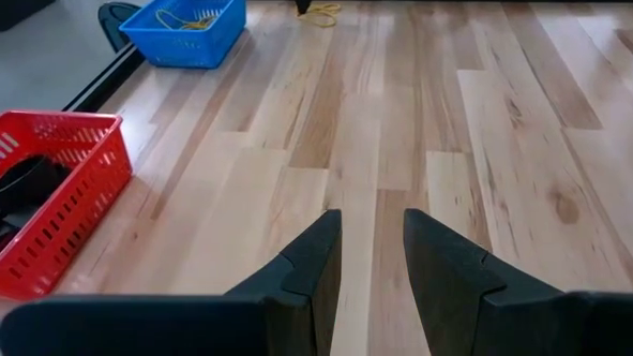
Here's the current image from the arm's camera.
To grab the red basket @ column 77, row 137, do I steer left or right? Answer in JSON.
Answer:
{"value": "left"}
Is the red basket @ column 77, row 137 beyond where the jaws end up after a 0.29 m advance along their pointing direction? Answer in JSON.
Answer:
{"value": false}
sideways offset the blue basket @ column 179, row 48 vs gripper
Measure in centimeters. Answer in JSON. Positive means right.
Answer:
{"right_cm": -21.1}
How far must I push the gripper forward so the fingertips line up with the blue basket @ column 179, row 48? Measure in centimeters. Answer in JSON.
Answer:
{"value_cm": 34.1}
